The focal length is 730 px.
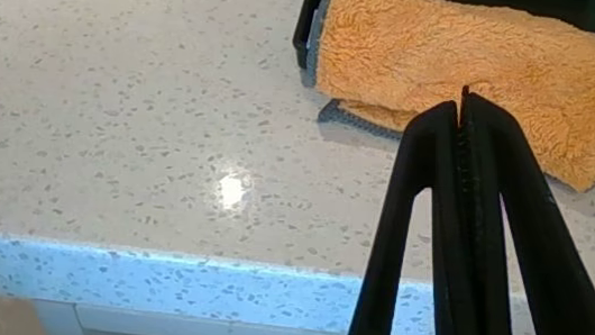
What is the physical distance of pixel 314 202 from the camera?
305 mm

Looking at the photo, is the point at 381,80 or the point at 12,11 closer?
the point at 381,80

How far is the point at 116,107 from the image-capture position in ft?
1.145

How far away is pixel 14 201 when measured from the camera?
31.0cm

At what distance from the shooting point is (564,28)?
0.308 meters

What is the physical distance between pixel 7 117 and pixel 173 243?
109 mm

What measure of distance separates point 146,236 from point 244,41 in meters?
0.133

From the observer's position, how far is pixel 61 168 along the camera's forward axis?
322 millimetres

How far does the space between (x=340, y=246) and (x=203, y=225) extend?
2.18 inches

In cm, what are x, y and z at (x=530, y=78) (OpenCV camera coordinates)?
(10.0, -3.9, 30.4)

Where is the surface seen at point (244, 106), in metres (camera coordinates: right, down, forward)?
(-0.025, -0.029, 0.349)

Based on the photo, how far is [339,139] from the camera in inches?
13.06

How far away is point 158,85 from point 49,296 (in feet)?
0.353

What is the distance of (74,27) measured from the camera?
15.41 inches

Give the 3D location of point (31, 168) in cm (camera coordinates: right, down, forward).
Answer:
(-11.0, 0.0, 32.3)

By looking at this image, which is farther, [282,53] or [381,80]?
[282,53]

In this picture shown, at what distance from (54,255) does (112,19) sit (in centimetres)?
15.0

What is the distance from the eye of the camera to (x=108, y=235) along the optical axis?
29.6 centimetres

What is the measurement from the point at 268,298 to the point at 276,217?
32 mm

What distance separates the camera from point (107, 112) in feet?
1.137
